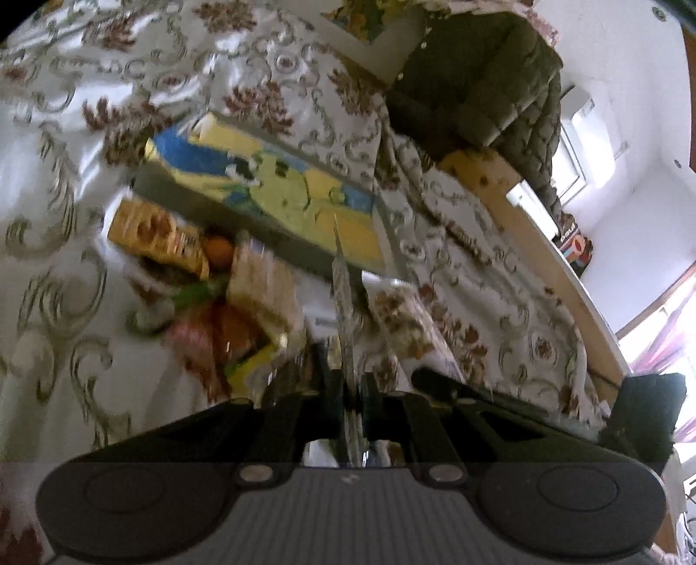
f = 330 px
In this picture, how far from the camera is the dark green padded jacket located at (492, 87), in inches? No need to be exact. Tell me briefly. Roughly 27 inches.
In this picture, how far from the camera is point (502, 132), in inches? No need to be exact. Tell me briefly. Roughly 32 inches.
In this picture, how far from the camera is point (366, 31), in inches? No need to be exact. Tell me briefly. Roughly 35 inches.
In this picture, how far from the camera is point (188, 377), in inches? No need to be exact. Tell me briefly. Roughly 8 inches.
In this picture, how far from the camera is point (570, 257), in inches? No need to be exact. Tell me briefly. Roughly 92 inches.
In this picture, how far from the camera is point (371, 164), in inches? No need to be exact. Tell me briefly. Roughly 26 inches.
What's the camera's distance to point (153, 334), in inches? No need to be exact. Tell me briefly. Point (153, 334) sits about 8 inches away.
